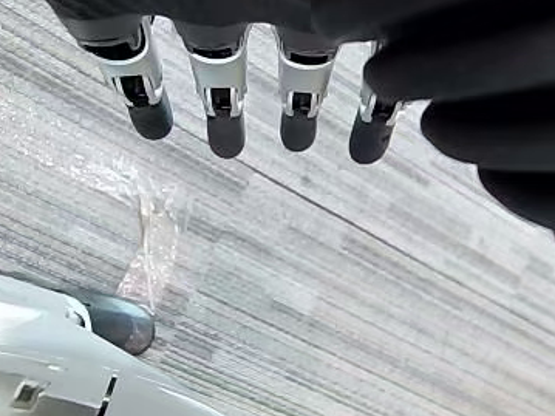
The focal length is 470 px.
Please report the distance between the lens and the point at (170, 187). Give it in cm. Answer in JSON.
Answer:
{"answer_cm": 60.1}
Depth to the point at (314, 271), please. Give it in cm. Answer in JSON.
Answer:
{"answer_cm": 64.6}
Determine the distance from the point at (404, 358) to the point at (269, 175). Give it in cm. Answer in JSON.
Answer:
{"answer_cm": 33.2}
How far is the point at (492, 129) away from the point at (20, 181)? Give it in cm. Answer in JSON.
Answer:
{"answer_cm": 59.2}
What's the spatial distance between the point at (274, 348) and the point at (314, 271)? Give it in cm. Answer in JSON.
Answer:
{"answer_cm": 11.4}
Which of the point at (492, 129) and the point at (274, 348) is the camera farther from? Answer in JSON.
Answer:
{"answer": "point at (274, 348)"}
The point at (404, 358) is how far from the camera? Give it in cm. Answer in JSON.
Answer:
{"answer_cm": 67.8}
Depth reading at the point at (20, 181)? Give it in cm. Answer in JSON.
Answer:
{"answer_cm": 56.2}
